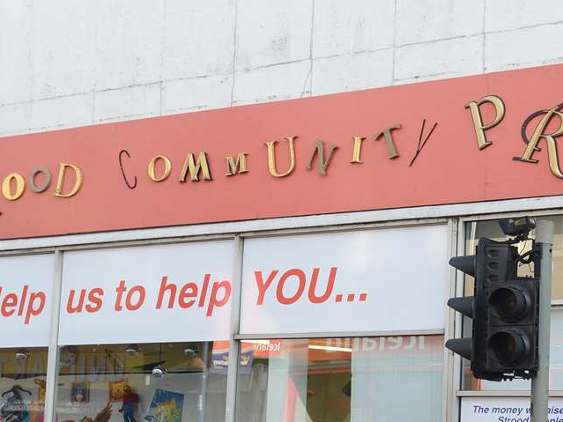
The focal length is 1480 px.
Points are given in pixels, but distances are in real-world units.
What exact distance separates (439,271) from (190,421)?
12.0 feet

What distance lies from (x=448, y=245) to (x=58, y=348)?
5330 mm

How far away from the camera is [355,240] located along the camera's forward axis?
1465cm

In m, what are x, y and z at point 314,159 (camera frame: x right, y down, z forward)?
(0.33, -0.51, 14.99)

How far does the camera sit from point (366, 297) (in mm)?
14455

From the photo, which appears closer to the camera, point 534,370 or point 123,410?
point 534,370

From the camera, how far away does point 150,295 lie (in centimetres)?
1634

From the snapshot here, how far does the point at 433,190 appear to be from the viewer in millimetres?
14021

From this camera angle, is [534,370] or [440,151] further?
[440,151]

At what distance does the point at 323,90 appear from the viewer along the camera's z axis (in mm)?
15097

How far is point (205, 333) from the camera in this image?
15813 mm

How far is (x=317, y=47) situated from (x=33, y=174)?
4161 mm

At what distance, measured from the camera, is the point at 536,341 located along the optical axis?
9.49 m

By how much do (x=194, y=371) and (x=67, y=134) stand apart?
128 inches

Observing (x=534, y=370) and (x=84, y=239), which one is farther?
(x=84, y=239)

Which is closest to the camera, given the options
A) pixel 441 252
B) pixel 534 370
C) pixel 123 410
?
pixel 534 370

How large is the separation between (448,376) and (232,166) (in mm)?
3487

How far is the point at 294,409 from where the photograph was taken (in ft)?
49.5

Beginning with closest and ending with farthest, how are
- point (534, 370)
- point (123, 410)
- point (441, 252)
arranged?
point (534, 370) < point (441, 252) < point (123, 410)

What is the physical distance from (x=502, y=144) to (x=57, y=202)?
5853mm

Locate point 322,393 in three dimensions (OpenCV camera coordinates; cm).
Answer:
(42, 183, 1486)

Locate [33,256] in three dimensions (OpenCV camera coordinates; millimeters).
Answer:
(-2872, 540, 17576)

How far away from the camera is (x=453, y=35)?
559 inches
